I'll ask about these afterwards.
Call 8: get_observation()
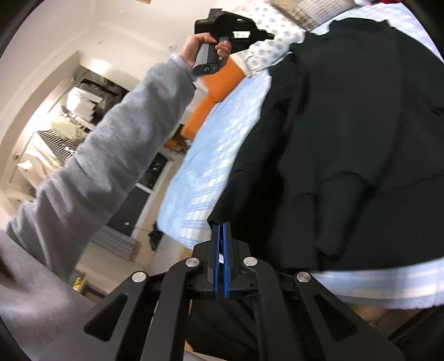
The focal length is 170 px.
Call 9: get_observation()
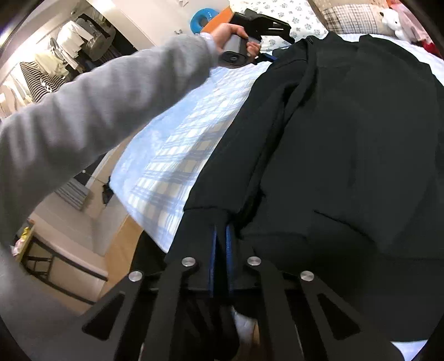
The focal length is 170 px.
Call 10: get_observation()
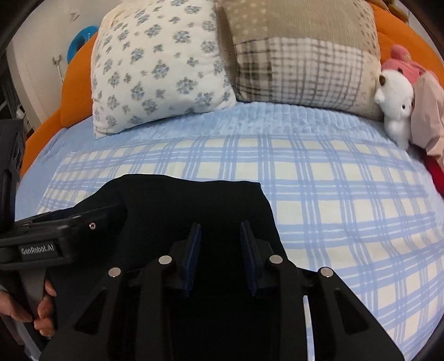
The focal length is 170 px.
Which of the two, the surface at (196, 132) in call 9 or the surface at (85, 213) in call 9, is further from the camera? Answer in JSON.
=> {"value": "surface at (85, 213) in call 9"}
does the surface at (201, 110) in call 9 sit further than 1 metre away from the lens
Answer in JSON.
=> {"value": false}
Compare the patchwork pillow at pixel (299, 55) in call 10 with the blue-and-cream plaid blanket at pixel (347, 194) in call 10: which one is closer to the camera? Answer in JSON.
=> {"value": "blue-and-cream plaid blanket"}
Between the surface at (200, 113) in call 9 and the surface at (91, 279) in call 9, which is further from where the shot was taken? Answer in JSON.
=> {"value": "surface at (91, 279) in call 9"}
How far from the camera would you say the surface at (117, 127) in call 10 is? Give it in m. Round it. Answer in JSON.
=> {"value_m": 0.35}
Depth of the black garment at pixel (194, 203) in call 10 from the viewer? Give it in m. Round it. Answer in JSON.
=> {"value_m": 0.13}
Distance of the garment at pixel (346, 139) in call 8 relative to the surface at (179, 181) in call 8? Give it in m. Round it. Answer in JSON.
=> {"value_m": 0.95}
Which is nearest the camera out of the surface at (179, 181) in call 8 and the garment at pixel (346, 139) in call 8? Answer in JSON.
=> {"value": "garment at pixel (346, 139) in call 8"}
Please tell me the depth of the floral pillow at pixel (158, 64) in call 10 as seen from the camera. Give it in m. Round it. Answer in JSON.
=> {"value_m": 0.26}
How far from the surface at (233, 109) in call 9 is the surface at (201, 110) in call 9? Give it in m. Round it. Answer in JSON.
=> {"value_m": 0.20}
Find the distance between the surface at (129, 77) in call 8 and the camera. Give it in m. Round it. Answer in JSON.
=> {"value_m": 1.27}
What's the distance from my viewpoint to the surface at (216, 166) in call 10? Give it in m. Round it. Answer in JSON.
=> {"value_m": 0.23}
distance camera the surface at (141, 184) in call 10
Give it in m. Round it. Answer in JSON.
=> {"value_m": 0.15}
